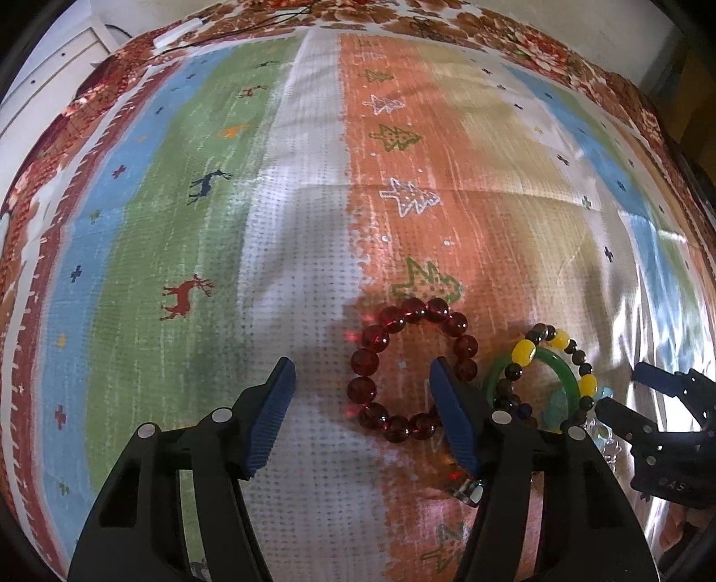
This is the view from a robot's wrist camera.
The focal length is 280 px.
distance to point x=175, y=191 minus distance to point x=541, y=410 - 1.3 inches
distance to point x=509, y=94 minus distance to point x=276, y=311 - 5.3 inches
